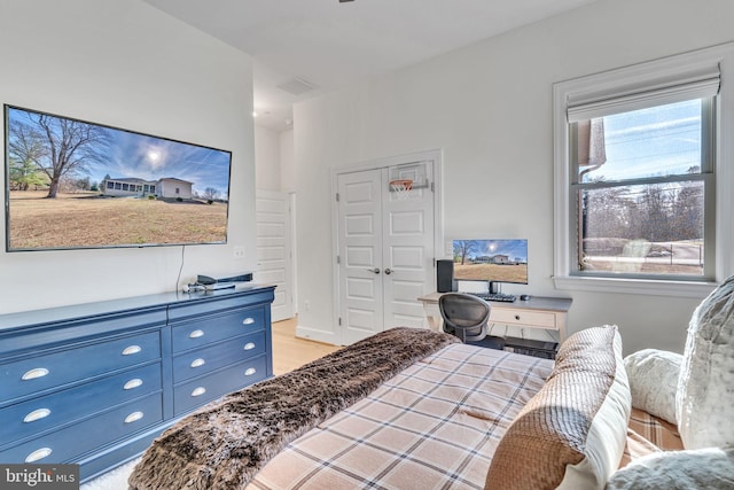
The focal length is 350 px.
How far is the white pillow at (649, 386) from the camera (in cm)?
123.7
